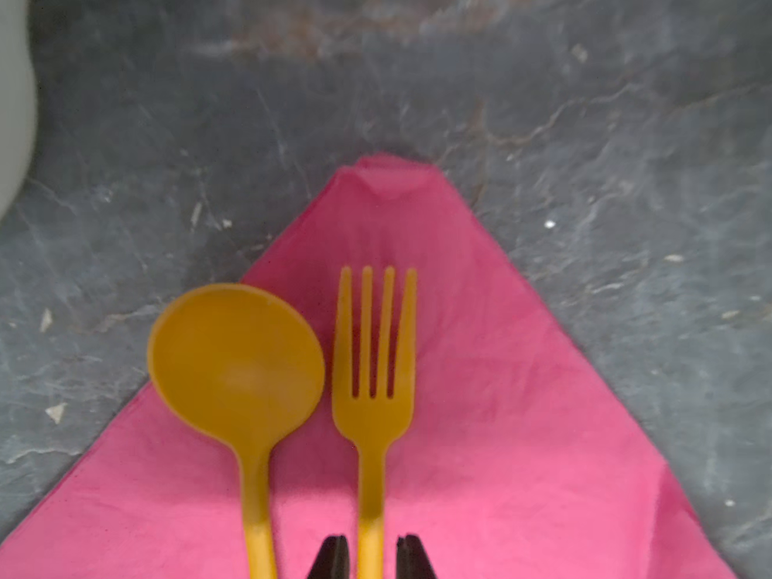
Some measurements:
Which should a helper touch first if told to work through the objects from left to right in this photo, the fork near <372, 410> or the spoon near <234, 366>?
the spoon
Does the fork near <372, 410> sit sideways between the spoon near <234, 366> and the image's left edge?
no
